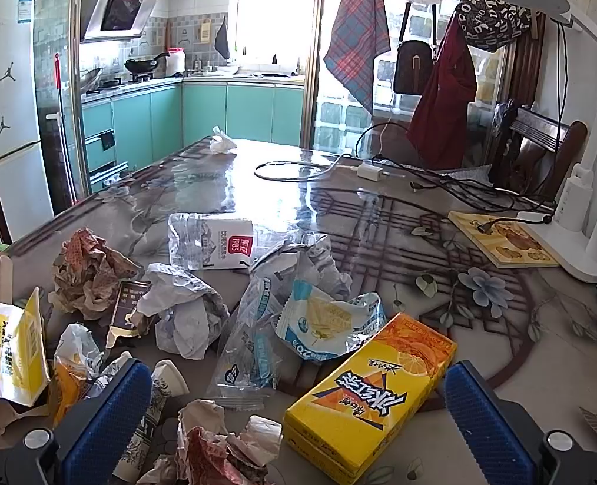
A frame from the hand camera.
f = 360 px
Prompt: Quick sanity check: the surface at column 342, row 348 more than 20 centimeters out from the camera?
[A] Yes
[B] No
Response: [A]

Prompt: Is the surface at column 416, row 86 in excess of 230 centimeters from the lens?
[A] No
[B] Yes
Response: [A]

Prompt: Tell me the distance from the camera to the surface at column 283, row 343.
[A] 26.7 centimeters
[B] 57.3 centimeters
[C] 122.9 centimeters
[D] 12.4 centimeters
Response: [A]

Prompt: Any idea how far the surface at column 410, row 341 is from the surface at column 454, row 449?
[A] 8.8 centimeters
[B] 15.1 centimeters
Response: [A]

Prompt: Would you say the surface at column 334, row 51 is behind the surface at column 454, row 449, depth-wise, from the camera's view?
[A] Yes
[B] No
Response: [A]

Prompt: Quick one: depth of the surface at column 360, row 143?
[A] 502.7 centimeters
[B] 128.6 centimeters
[C] 254.2 centimeters
[D] 994.0 centimeters
Response: [B]

Prompt: Depth reading at the surface at column 410, row 341?
[A] 25.2 centimeters
[B] 11.9 centimeters
Response: [A]

Prompt: What's the distance between the surface at column 342, row 348 and the surface at column 283, row 343?
[A] 2.2 centimeters
[B] 7.0 centimeters
[C] 4.7 centimeters
[D] 3.2 centimeters
Response: [C]

